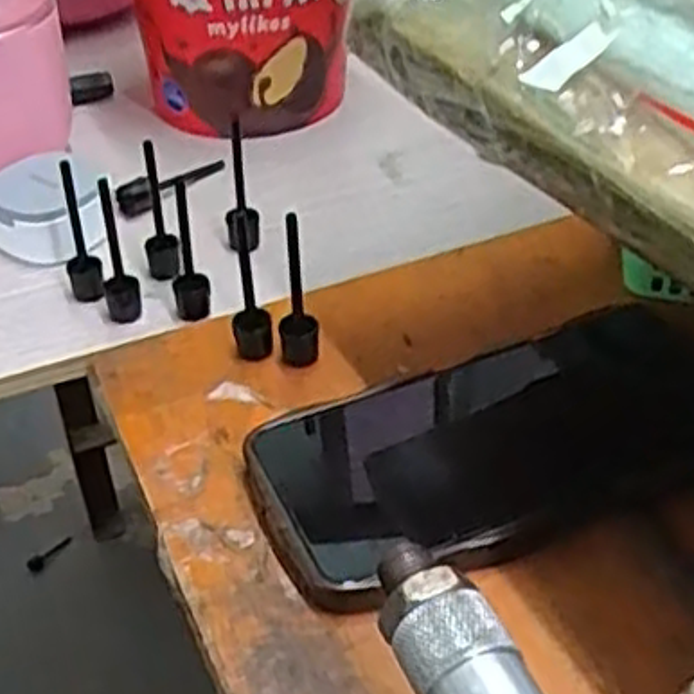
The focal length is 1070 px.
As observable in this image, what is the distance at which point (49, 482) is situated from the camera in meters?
1.32

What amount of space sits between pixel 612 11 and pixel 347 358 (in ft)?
0.56

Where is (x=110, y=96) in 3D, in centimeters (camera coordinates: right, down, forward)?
(-13.3, -14.2, 59.6)

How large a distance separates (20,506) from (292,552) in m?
1.04

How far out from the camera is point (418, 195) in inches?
20.19

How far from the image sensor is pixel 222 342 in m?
0.42

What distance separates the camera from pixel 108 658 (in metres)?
1.11

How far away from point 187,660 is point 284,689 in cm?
83.7

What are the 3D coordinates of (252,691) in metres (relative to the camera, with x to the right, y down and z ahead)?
(-0.027, 0.096, 0.302)

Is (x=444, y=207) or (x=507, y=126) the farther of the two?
(x=444, y=207)

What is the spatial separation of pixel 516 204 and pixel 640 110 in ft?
0.77

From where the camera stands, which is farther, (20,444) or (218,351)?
(20,444)

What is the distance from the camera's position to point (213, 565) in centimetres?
33.8

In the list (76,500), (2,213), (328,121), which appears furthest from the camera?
(76,500)

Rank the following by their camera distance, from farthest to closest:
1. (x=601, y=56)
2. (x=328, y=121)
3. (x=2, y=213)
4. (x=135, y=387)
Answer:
(x=328, y=121)
(x=2, y=213)
(x=135, y=387)
(x=601, y=56)

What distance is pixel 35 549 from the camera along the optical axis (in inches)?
49.42

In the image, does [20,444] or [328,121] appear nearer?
[328,121]

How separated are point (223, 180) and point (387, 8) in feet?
0.64

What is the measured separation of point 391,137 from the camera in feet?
1.81

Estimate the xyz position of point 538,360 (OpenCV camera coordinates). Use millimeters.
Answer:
(91, 6, 520)

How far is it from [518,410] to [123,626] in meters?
0.75

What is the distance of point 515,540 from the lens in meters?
0.33

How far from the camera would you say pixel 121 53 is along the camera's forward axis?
2.229ft
